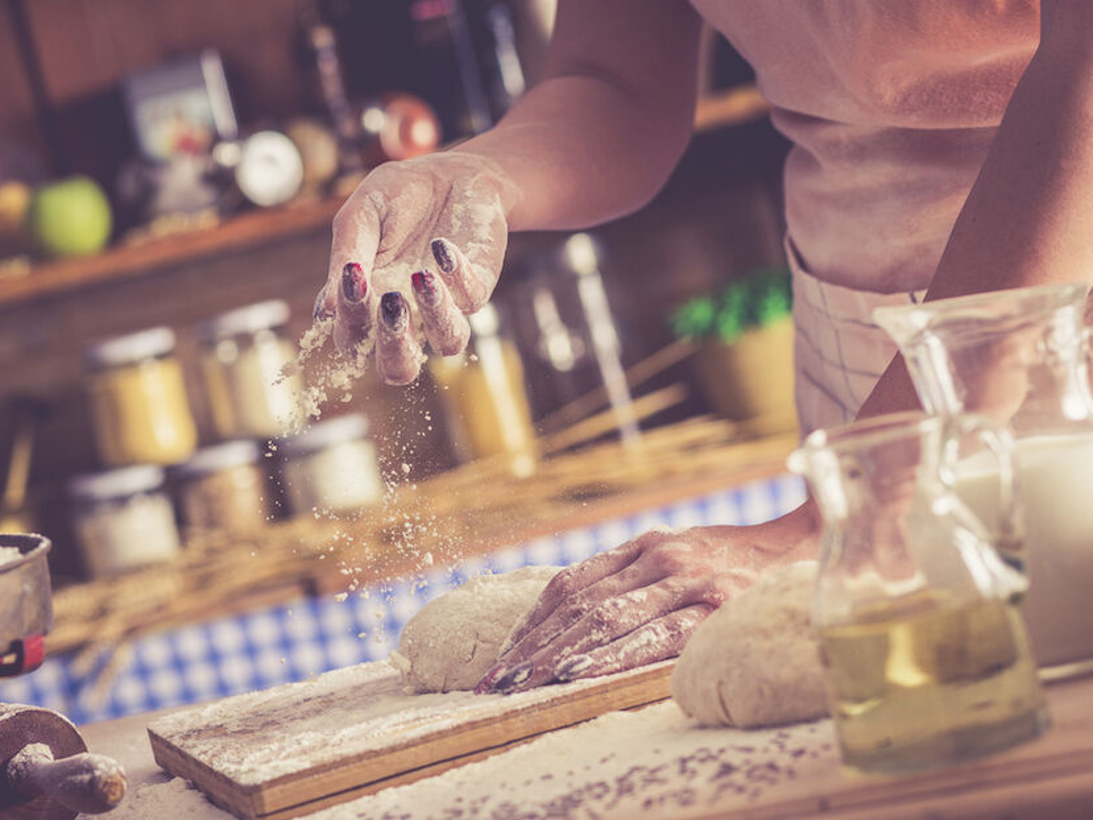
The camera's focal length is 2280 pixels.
<question>I want to know how far pixel (x=561, y=327) is from the camera.</question>
<answer>About 258 centimeters.</answer>
<question>Is the dough on cutting board at (x=466, y=630) in front of pixel (x=120, y=661), as seen from the camera? Answer yes or no.</question>
<answer>yes</answer>
<question>distance from camera to the glass pitcher of oil at (x=915, y=597)?</question>
<answer>Roughly 114 centimeters.</answer>
<question>Please report the distance between the lens and the rolling pin.</question>
<answer>Somewhere near 132 centimeters.</answer>
<question>How much distance separates the camera from pixel (x=862, y=34)?</question>
<answer>148 centimeters from the camera.</answer>
